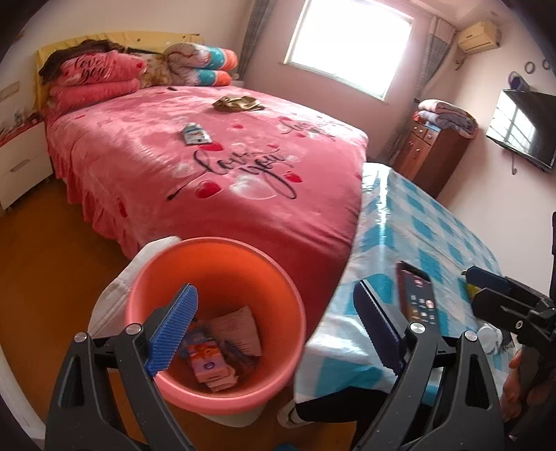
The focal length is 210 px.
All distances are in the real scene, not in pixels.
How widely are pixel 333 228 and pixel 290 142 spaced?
48.7 centimetres

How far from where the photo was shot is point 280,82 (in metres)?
2.47

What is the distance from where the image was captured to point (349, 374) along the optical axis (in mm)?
139

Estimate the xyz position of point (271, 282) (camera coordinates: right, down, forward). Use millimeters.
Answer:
(-4, 80, 302)

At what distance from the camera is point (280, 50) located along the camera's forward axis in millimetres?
2192

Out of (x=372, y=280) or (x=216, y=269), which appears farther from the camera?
(x=216, y=269)

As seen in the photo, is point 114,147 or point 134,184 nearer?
point 134,184

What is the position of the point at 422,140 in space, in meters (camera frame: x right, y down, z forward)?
(1.402, -0.820, 1.541)

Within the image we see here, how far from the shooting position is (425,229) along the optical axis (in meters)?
0.36

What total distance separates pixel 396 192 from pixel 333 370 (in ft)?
1.40

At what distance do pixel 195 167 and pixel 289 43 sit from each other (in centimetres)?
287.7

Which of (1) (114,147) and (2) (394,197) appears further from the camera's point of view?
(1) (114,147)

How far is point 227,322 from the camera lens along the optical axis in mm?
366

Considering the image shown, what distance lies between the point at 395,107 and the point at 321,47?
4.234 feet

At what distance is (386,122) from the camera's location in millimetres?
2242

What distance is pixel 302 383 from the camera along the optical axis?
156 millimetres

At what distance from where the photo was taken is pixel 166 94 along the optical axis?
1074 millimetres

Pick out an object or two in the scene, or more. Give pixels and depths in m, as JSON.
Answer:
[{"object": "pink bed", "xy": [215, 167], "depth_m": 0.505}]
